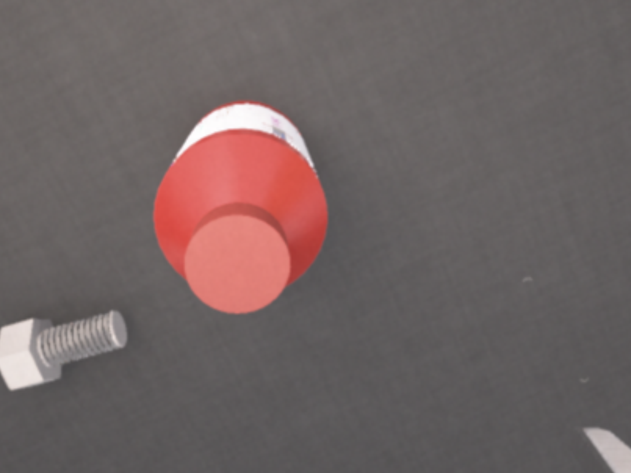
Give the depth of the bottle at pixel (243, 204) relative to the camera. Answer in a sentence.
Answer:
I'd say 0.174 m.
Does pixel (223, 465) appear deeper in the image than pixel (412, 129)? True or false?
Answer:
True
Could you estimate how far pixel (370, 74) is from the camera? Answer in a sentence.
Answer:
The camera is 0.287 m from pixel (370, 74).
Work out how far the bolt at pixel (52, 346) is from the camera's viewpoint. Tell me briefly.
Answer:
Somewhere near 0.297 m.
